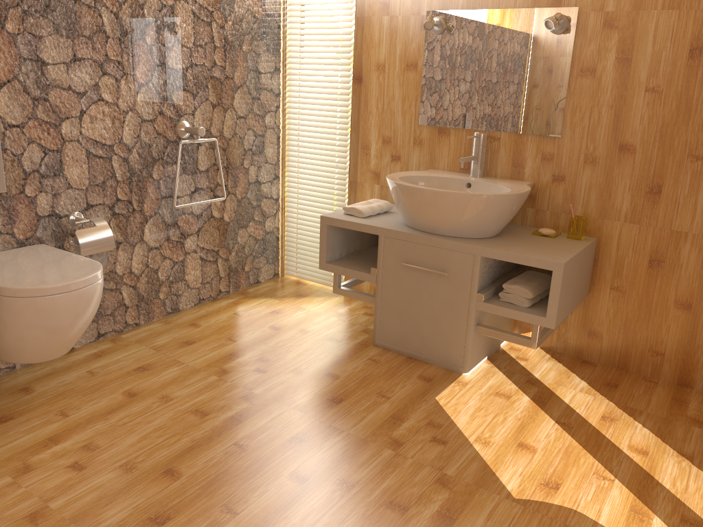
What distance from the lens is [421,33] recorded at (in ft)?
9.53

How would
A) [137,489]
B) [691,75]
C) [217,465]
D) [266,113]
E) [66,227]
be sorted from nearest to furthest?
[137,489] → [217,465] → [691,75] → [66,227] → [266,113]

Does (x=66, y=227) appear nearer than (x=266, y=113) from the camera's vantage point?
Yes

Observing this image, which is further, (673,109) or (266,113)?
(266,113)

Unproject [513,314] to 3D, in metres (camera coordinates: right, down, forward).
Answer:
(0.64, 0.20, 2.41)

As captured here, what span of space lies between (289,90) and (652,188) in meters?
1.95

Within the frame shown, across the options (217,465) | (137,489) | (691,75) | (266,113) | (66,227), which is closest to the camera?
(137,489)

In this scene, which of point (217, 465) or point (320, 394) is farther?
point (320, 394)

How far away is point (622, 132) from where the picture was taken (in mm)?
2501

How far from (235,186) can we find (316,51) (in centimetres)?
84

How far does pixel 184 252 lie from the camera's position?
10.0 feet

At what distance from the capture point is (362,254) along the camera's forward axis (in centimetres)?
308

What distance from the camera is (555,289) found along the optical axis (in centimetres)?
230

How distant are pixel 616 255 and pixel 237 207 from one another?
191 centimetres

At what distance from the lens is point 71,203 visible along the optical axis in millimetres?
2503

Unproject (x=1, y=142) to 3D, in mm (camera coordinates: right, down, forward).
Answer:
(-1281, -443, 2225)

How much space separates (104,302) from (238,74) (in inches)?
51.9

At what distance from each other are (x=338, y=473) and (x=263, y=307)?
147cm

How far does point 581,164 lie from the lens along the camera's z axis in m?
2.62

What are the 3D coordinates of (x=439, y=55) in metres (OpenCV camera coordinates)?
(0.41, -0.98, 2.87)

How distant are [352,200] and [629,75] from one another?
4.87ft

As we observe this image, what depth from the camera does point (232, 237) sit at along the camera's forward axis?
10.9 ft

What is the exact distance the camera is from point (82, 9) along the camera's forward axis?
2379mm
